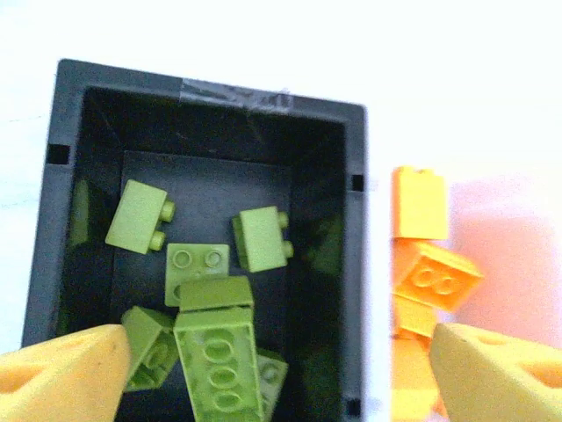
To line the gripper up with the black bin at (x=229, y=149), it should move 2.6 centimetres left and 2.0 centimetres up.
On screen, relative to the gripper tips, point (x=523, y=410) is lower.
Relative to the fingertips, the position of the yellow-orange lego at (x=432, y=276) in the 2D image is higher.
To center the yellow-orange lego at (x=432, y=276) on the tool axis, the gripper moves 9.2 centimetres right and 5.1 centimetres down.
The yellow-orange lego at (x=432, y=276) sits 20.3 centimetres from the camera.
